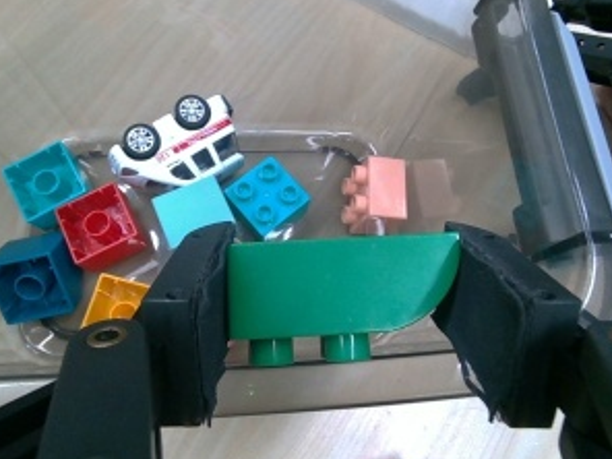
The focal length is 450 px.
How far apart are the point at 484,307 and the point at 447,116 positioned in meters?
0.221

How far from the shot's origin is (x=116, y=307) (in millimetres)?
202

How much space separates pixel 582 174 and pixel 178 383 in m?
0.116

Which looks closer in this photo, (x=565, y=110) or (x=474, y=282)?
(x=474, y=282)

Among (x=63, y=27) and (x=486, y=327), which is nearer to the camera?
(x=486, y=327)

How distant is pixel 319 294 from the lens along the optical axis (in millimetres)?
90

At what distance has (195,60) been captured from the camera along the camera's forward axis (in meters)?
0.281

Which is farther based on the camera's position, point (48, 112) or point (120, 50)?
point (120, 50)

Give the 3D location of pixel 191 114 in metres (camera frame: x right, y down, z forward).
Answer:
(-0.055, -0.055, 0.214)

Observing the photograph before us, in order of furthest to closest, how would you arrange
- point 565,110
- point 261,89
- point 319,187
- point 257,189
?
1. point 261,89
2. point 319,187
3. point 257,189
4. point 565,110

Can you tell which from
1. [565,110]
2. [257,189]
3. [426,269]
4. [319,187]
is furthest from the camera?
[319,187]

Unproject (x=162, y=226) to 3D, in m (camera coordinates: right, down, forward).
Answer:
(-0.066, -0.001, 0.206)

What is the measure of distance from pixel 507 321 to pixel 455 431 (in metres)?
0.170

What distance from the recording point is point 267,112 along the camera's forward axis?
27.2 cm

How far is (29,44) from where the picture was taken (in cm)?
27.6

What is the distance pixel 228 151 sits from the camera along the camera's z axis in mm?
224

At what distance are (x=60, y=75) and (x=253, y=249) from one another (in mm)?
246

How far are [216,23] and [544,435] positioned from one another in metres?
0.303

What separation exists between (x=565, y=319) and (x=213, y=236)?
0.067 meters

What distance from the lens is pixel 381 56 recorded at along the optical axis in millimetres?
292

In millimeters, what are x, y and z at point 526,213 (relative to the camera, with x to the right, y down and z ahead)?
(68, -5, 139)

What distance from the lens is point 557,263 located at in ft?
0.409

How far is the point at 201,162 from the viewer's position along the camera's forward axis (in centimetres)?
21.7
